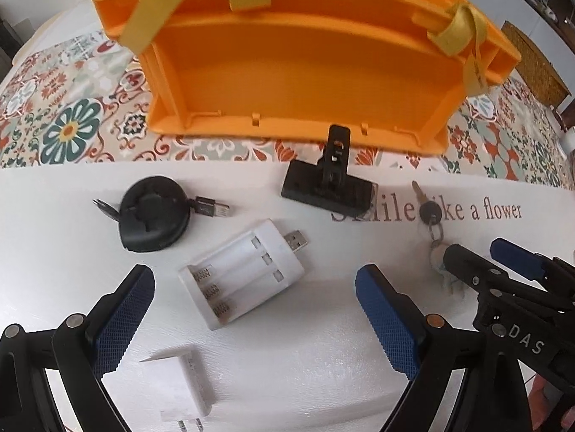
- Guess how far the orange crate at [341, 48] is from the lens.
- It's about 13.7 cm away.
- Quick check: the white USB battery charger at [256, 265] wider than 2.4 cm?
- Yes
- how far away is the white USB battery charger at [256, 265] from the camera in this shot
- It's about 17.5 cm away.
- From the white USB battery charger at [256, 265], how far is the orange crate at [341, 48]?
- Looks like 15.5 cm.
